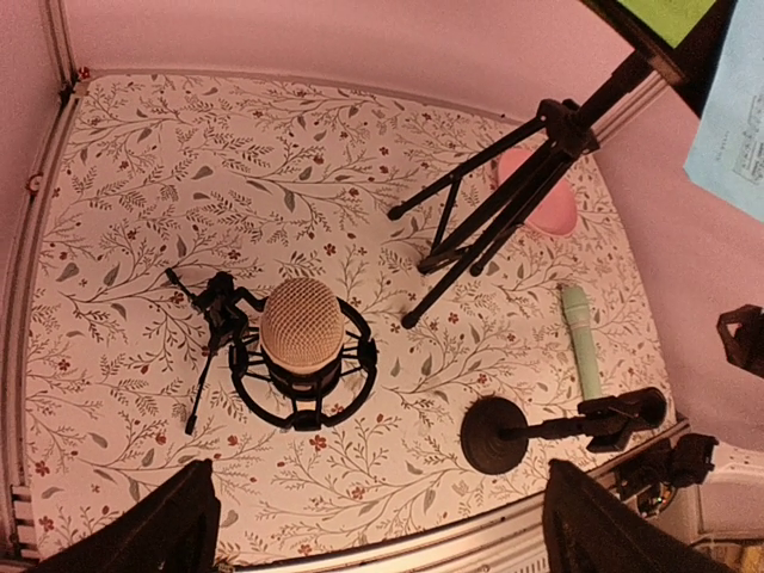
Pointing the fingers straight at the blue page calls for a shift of 221 millimeters right and 76 millimeters up.
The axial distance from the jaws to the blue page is 141 millimeters.
